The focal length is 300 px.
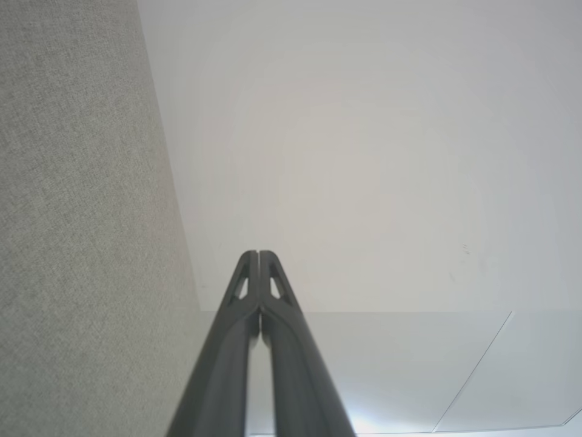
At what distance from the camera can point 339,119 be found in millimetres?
507

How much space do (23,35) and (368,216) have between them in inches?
21.88

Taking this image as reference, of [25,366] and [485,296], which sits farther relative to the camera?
[485,296]

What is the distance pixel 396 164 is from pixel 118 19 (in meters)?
0.458

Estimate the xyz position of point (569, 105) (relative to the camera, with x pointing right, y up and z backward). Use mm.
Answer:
(427, 173, -474)

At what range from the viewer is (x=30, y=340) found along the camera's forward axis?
150 millimetres

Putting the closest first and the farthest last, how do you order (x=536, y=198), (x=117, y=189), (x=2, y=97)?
(x=2, y=97) < (x=117, y=189) < (x=536, y=198)

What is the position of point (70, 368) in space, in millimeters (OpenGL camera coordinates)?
(-144, -99, -181)

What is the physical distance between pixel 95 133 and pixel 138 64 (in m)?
0.125

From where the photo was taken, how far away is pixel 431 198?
1.876ft

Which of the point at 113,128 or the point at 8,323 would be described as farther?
the point at 113,128

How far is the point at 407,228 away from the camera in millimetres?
609

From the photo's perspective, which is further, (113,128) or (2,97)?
(113,128)

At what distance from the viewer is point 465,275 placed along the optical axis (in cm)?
66.8

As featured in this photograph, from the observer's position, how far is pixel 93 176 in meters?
0.203

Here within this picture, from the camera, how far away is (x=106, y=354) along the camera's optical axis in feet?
0.723

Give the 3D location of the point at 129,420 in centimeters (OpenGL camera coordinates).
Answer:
(-14.7, -18.4, -25.8)

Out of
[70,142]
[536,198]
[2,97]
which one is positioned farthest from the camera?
[536,198]

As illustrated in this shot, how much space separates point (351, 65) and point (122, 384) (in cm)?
50.0

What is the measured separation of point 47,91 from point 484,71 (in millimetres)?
536

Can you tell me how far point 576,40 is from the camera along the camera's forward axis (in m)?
0.430

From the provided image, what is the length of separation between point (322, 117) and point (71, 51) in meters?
0.386

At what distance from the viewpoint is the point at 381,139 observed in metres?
0.522
